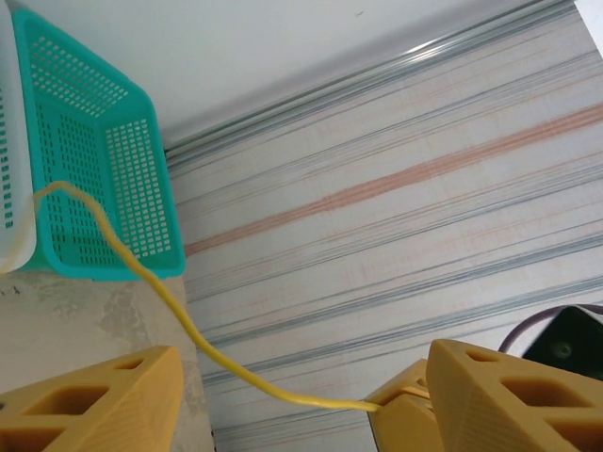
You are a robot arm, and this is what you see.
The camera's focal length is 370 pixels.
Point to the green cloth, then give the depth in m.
I can't tell, because I don't see any green cloth.
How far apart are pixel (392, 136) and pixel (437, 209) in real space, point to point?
About 0.186 meters
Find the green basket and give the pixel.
(132, 187)
